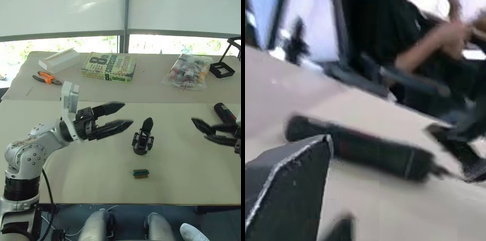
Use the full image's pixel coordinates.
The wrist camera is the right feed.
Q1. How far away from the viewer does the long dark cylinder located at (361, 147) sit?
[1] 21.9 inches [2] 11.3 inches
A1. 1

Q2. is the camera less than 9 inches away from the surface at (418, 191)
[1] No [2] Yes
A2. 1

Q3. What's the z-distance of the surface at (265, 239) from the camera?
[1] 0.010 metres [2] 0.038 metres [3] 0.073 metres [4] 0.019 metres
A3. 3

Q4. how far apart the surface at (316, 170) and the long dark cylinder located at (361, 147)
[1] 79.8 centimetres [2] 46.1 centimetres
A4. 2

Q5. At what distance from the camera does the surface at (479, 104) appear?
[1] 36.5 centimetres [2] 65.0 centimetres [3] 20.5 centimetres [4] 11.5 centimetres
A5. 1

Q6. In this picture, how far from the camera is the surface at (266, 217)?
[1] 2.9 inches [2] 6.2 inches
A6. 1

